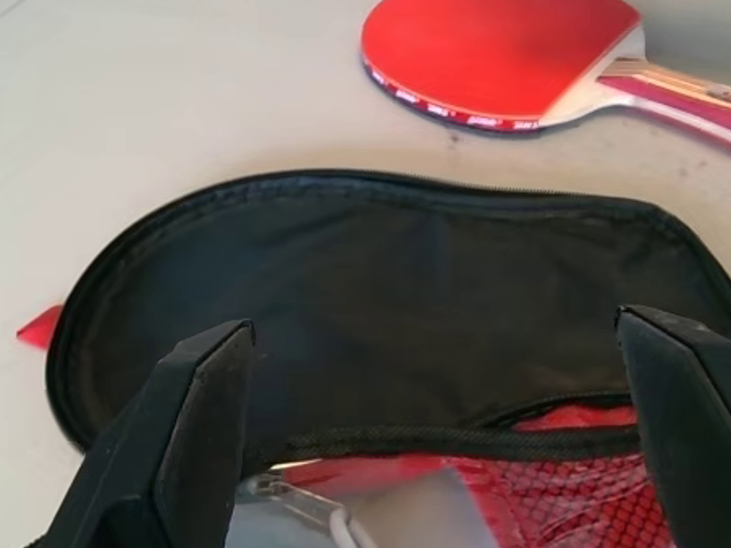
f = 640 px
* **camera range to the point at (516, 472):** 0.206 m
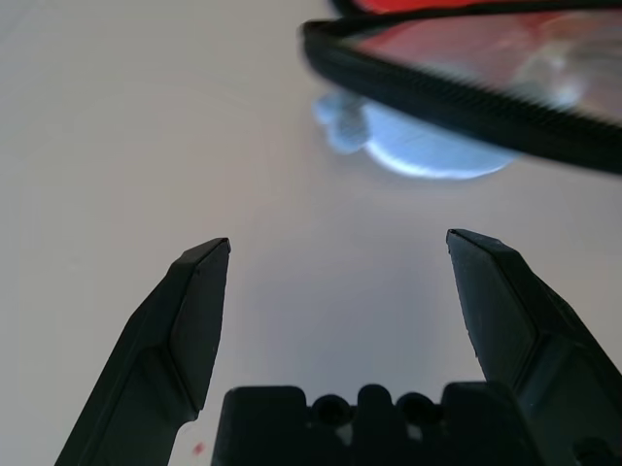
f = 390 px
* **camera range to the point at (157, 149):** 0.253 m
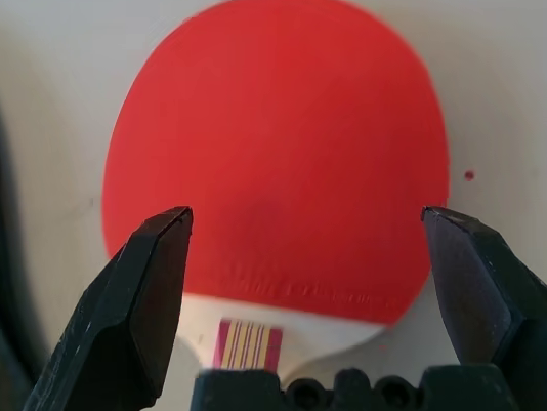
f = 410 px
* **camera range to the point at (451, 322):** 0.103 m
